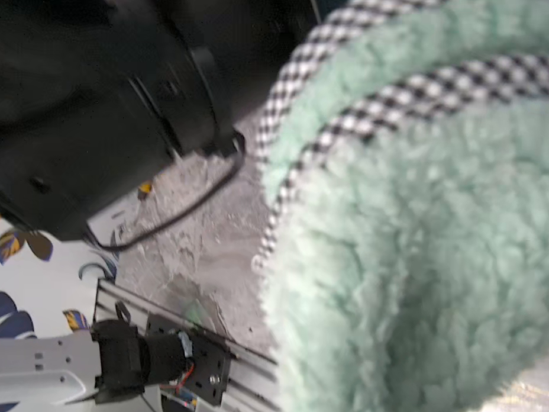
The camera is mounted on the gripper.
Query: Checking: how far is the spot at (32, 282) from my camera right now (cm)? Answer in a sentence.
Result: The distance from the camera to the spot at (32, 282) is 75.8 centimeters.
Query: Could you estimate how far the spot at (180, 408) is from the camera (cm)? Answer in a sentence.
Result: From where the picture was taken, the spot at (180, 408) is about 58.5 centimeters away.
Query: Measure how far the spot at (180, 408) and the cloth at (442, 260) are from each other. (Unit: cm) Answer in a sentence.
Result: The vector from the spot at (180, 408) to the cloth at (442, 260) has a length of 61.3 centimeters.
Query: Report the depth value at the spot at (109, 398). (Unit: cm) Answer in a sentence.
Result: The spot at (109, 398) lies at roughly 49.5 centimeters from the camera.
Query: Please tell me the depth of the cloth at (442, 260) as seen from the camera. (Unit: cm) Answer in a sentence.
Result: The camera is separated from the cloth at (442, 260) by 5.4 centimeters.
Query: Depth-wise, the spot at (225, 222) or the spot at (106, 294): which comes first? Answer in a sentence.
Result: Between the spot at (225, 222) and the spot at (106, 294), the one that comes first in depth is the spot at (225, 222).
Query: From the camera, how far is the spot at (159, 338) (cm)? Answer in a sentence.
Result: The camera is separated from the spot at (159, 338) by 56.5 centimeters.
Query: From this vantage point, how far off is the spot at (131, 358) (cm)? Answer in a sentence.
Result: In this image, the depth of the spot at (131, 358) is roughly 51.9 centimeters.
